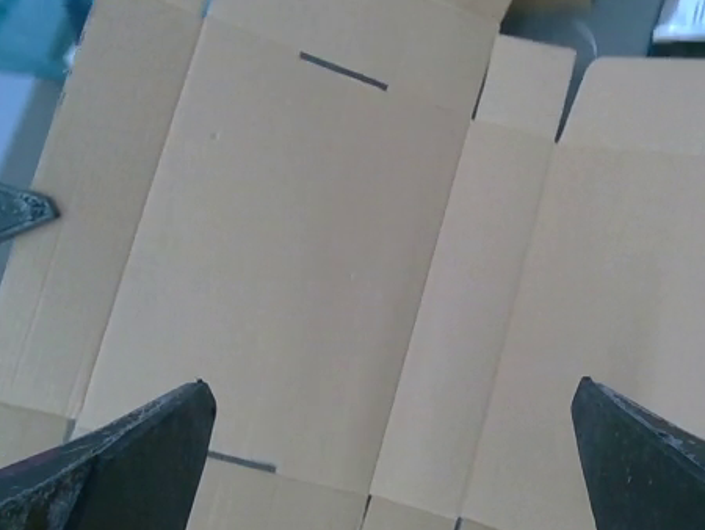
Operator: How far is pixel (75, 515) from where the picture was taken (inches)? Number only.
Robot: 3.5
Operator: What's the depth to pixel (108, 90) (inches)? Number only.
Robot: 14.8
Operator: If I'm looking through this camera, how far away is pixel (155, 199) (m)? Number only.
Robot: 0.373
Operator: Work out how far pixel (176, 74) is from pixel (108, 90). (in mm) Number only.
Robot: 39
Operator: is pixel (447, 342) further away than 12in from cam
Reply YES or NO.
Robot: YES.
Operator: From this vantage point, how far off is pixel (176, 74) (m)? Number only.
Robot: 0.384
